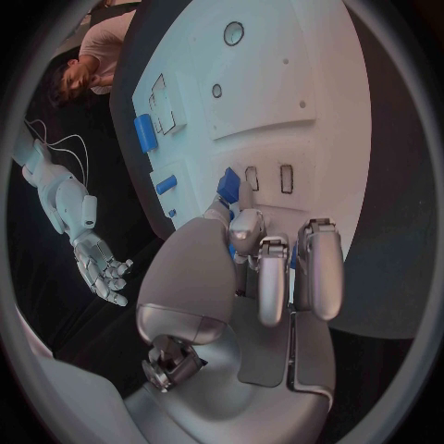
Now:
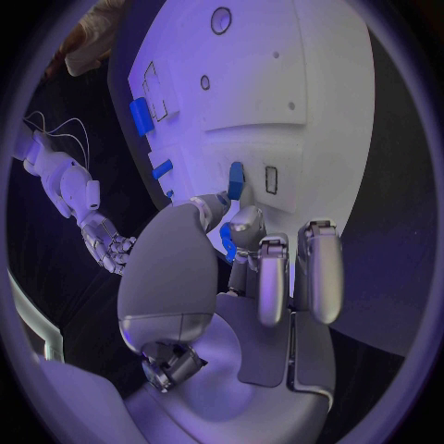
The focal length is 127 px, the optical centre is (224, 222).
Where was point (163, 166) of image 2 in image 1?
[167, 181]
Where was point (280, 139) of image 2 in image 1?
[293, 137]
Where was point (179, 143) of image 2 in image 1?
[185, 158]
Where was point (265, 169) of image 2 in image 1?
[279, 169]
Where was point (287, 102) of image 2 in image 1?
[298, 101]
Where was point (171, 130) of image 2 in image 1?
[176, 145]
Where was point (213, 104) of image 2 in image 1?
[224, 111]
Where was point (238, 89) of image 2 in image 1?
[250, 93]
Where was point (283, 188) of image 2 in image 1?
[299, 185]
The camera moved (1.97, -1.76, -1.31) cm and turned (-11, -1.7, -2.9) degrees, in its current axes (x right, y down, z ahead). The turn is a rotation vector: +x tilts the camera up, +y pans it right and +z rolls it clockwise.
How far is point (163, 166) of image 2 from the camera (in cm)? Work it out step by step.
Match in image 1: (167, 181)
Lens distortion: too large to triangulate
Depth ≈ 19.9 cm
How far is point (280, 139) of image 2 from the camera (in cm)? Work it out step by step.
Match in image 1: (293, 137)
Lens distortion: too large to triangulate
Depth ≈ 9.2 cm
